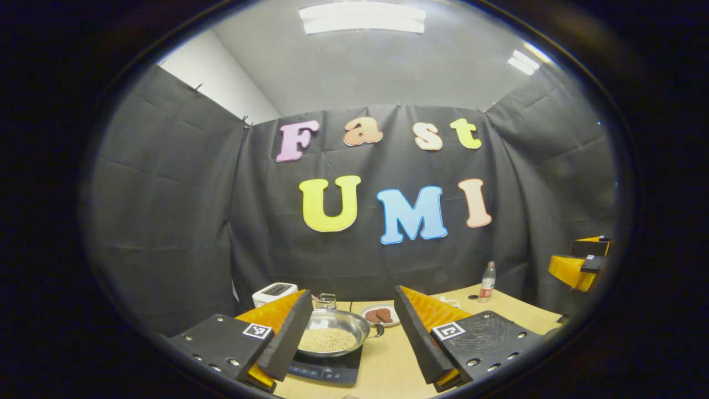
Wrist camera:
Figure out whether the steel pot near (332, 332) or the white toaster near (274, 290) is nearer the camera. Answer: steel pot
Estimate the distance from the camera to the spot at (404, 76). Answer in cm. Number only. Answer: 172.9
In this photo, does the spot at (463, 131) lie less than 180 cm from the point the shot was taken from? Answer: Yes.
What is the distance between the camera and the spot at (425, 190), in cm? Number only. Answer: 94.5
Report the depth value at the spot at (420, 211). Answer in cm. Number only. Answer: 92.6
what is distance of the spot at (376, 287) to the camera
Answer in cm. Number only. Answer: 86.2
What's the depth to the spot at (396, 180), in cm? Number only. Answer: 97.6
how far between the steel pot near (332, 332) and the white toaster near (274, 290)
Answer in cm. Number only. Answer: 31.7
